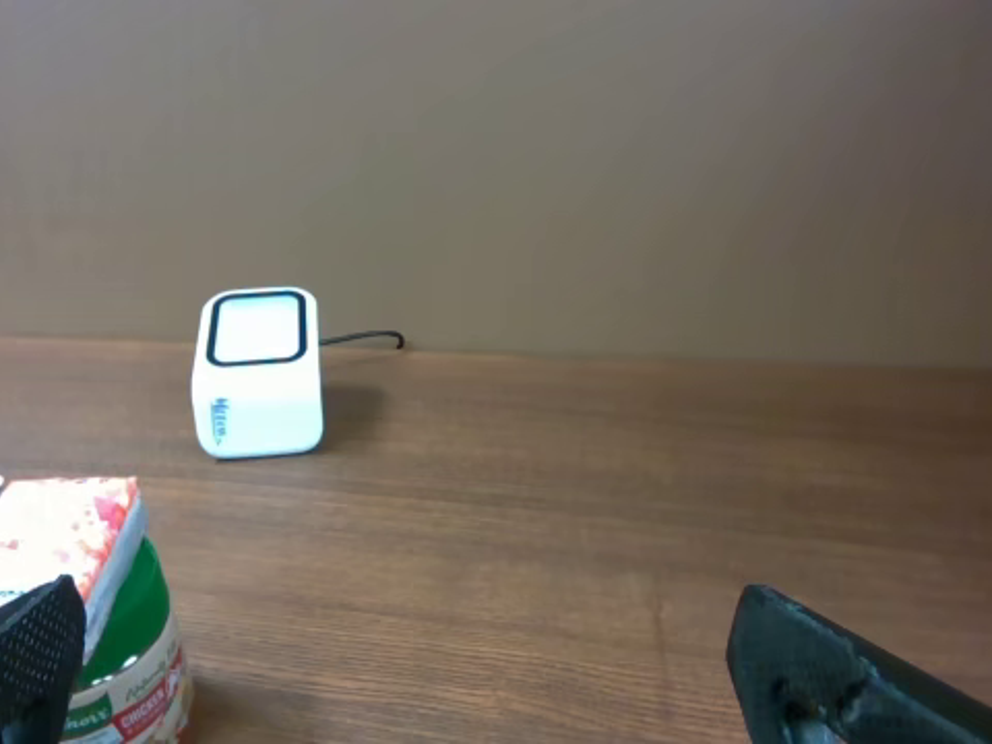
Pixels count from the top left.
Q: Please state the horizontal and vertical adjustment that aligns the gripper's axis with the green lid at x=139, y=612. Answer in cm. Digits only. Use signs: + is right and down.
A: [-10.0, 11.3]
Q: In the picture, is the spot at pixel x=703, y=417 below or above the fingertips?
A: above
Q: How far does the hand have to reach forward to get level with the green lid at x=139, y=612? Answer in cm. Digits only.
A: 11.5
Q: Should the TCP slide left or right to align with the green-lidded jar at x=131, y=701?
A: left
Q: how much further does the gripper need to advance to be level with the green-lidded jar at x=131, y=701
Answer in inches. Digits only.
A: 3.9
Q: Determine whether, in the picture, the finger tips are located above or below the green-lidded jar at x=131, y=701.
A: above
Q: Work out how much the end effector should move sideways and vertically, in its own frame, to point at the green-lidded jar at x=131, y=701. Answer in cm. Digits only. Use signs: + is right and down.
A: [-10.2, 14.1]
